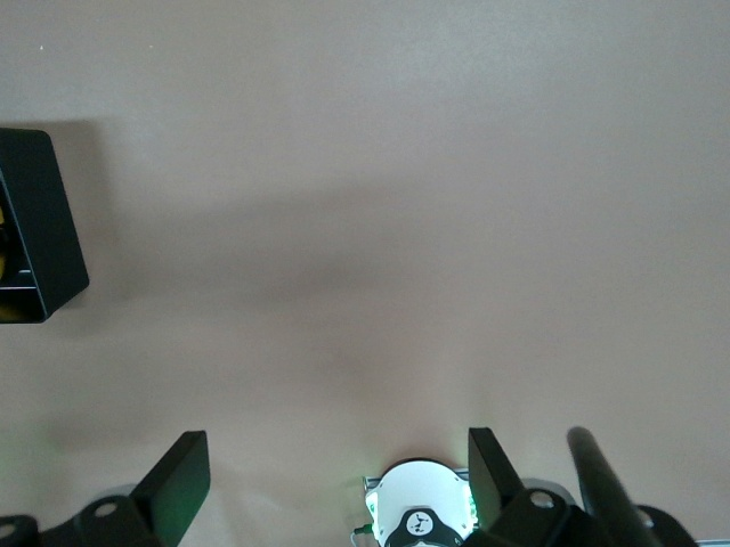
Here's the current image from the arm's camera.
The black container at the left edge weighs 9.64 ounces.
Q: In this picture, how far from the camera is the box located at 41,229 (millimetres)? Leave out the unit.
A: 548
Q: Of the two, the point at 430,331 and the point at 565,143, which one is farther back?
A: point at 430,331
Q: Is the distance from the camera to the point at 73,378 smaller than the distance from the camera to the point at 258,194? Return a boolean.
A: false
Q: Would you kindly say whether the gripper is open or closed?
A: It is open
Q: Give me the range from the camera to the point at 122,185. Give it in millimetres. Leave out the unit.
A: 596
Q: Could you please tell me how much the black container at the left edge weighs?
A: 9.64 ounces
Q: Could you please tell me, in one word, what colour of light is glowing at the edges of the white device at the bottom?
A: Green
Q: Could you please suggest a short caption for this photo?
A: Robot gripper above a mostly bare surface
